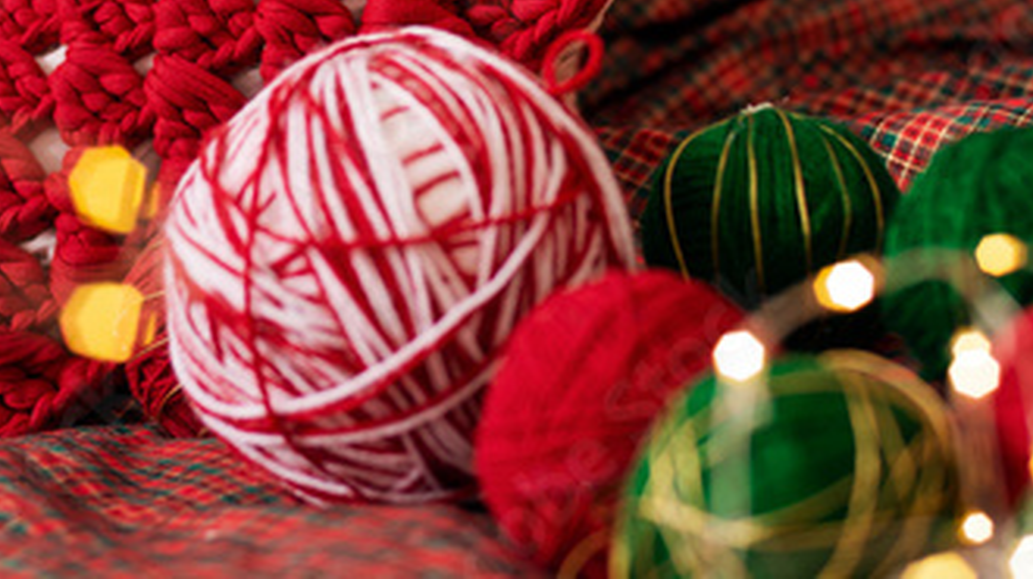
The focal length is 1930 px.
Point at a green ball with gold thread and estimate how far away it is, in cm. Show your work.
Location: (765, 201)
Edge pixels: (640, 226), (890, 179)
Apparent size = √((890 − 640)² + (226 − 179)²) = 254 px
Actual size ≈ 8.5 cm
Distance = focal length × actual size ÷ apparent size = 1930 × 8.5 ÷ 254 = 64.6 cm
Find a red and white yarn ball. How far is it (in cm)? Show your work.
Location: (380, 261)
Edge pixels: (242, 455), (511, 67)
Apparent size = √((511 − 242)² + (455 − 67)²) = 472 px
Actual size ≈ 13.7 cm
Distance = focal length × actual size ÷ apparent size = 1930 × 13.7 ÷ 472 = 56.0 cm
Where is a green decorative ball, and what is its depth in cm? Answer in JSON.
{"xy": [1025, 211], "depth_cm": 57.5}
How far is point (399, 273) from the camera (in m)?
0.550
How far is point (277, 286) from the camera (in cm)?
55.4
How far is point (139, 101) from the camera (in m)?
0.679
